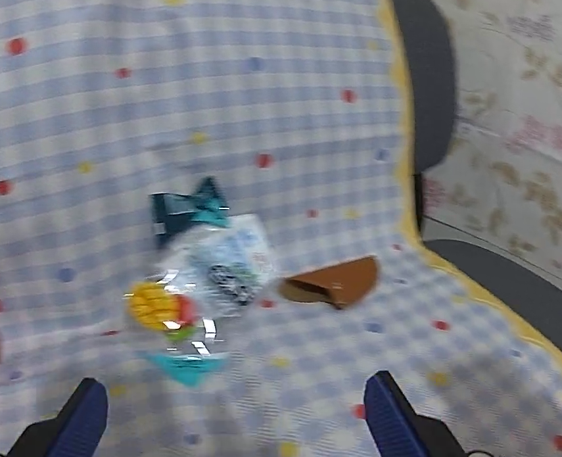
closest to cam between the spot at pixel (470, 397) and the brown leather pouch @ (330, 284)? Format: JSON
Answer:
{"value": "spot at pixel (470, 397)"}
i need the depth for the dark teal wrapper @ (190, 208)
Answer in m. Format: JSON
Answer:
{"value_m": 0.370}
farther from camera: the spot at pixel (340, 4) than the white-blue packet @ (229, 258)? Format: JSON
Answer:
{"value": true}
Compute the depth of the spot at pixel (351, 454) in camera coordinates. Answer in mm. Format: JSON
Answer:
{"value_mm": 229}
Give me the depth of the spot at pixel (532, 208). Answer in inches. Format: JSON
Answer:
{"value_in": 23.1}
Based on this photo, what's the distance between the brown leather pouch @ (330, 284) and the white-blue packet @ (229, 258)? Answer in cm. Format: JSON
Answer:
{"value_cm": 10.5}
